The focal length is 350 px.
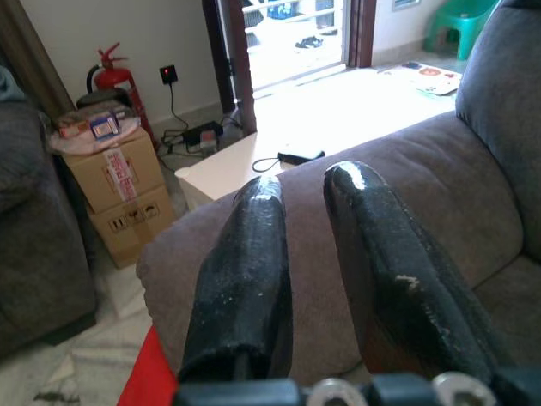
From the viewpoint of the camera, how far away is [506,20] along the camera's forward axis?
0.55 meters

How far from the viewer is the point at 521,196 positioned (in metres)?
0.52

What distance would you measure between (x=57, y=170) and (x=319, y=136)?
770 millimetres

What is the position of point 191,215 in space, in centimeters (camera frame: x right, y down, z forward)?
(-11.2, 1.6, 48.6)

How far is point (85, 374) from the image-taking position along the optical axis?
2.995 ft

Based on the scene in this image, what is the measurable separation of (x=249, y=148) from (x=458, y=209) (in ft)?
2.12

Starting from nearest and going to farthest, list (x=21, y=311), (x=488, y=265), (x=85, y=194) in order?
(x=488, y=265), (x=21, y=311), (x=85, y=194)

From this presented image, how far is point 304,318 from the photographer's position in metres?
0.39

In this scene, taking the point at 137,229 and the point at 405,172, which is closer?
the point at 405,172

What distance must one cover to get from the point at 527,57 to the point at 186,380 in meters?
0.64

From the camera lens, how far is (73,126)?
1.04m

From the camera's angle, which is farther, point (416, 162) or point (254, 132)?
point (254, 132)

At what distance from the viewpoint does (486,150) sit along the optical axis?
1.832 feet

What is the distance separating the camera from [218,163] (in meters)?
0.98

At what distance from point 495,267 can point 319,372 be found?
12.57 inches

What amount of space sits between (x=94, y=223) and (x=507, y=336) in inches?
40.83

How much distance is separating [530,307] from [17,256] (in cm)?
98.3

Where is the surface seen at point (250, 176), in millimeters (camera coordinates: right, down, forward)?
(-54, -71, 911)

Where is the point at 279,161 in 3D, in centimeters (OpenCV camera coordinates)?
(2.4, -11.4, 94.9)

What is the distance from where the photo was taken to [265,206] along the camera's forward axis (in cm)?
7.6

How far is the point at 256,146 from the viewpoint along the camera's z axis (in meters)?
1.03

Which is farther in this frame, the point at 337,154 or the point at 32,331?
the point at 32,331

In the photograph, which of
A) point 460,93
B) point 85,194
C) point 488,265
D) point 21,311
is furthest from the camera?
point 85,194
